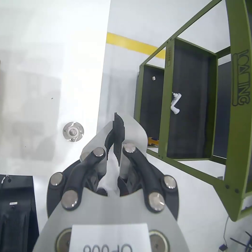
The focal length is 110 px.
So which is further, the surface at (87,81) or the surface at (198,231)?
The surface at (198,231).

Relative to the camera, is the surface at (98,172) nearer than the surface at (181,174)? Answer yes or no.
Yes.

Is the surface at (200,60) nearer the camera than the surface at (148,128) is? Answer yes or no.
Yes.

